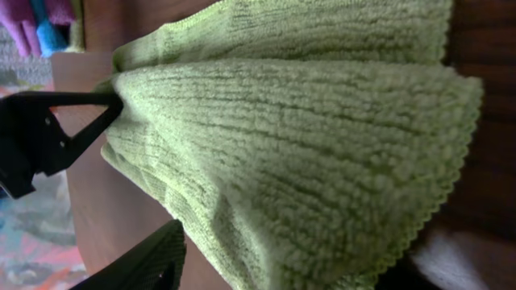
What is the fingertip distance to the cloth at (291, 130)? 4.7 cm from the fingertips.
